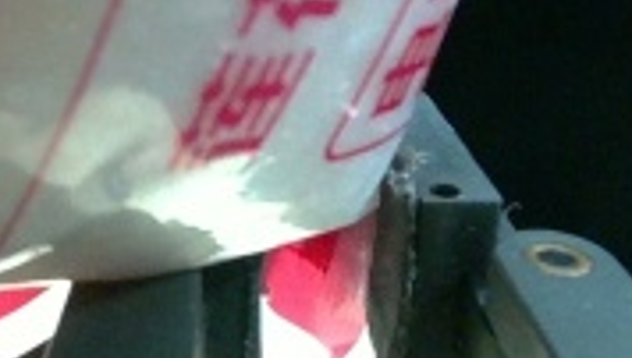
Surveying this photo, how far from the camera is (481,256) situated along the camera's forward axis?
0.264 ft

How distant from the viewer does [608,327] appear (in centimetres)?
6.9

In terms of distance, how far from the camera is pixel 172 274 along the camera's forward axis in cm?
7.0

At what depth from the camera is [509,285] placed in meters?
0.07
